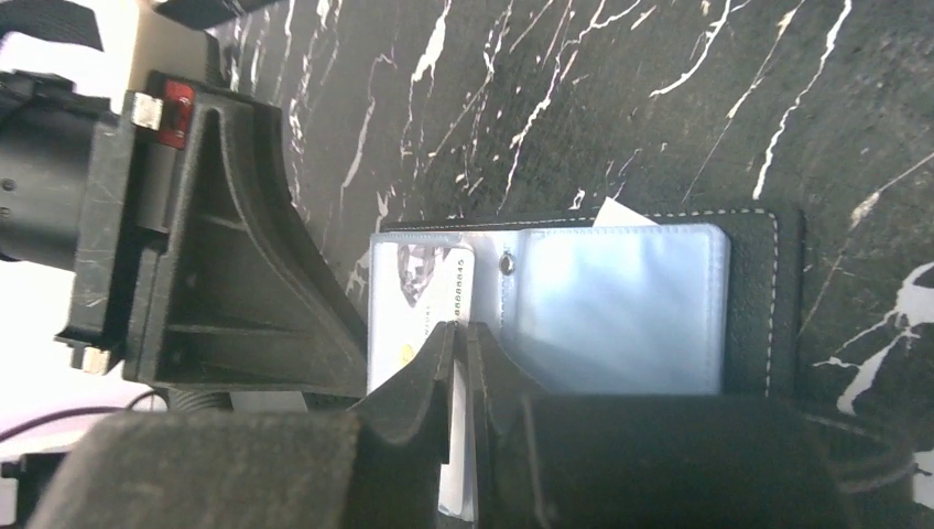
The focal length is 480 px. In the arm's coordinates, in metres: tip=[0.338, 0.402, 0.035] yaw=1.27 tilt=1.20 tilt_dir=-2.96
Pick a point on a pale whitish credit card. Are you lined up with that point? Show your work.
Pale whitish credit card: pixel (425, 292)
Where the gripper would land if it went straight down: (463, 330)
Error right in the picture ~ -0.018 m
Error up in the picture ~ 0.012 m
Picture right, in the arm's axes = (cos(yaw), sin(yaw)) = (cos(1.27), sin(1.27)) = (0.296, 0.955)
Picture up, in the arm's axes = (-sin(yaw), cos(yaw)) = (-0.955, 0.296)
Move = error right * picture right + error up * picture up = -0.018 * (0.296, 0.955) + 0.012 * (-0.955, 0.296) = (-0.017, -0.014) m
New position = tip + move = (0.338, 0.402) + (-0.017, -0.014) = (0.321, 0.388) m
Length of the move = sqrt((-0.017)**2 + (-0.014)**2) = 0.022 m
Lined up (within 0.02 m)? 0.022 >= 0.02, so no
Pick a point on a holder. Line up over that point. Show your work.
Holder: pixel (761, 298)
Where the gripper would land if it went straight down: (463, 330)
Error right in the picture ~ 0.080 m
Error up in the picture ~ 0.007 m
Picture right, in the arm's axes = (cos(yaw), sin(yaw)) = (cos(1.27), sin(1.27)) = (0.296, 0.955)
Picture up, in the arm's axes = (-sin(yaw), cos(yaw)) = (-0.955, 0.296)
Move = error right * picture right + error up * picture up = 0.080 * (0.296, 0.955) + 0.007 * (-0.955, 0.296) = (0.017, 0.078) m
New position = tip + move = (0.338, 0.402) + (0.017, 0.078) = (0.355, 0.480) m
Length of the move = sqrt(0.017**2 + 0.078**2) = 0.080 m
Lined up before moving (within 0.02 m)? 0.080 >= 0.02, so no
